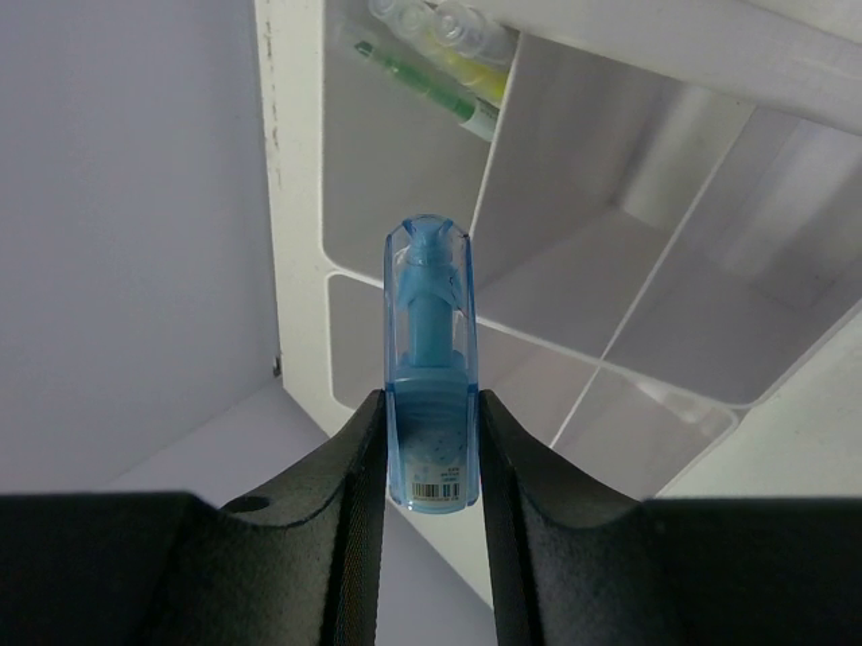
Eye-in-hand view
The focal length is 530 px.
Planning a pinch grasp: is the blue-capped glue pen at (x=433, y=389) narrower than the 1 centimetre finger gap?

no

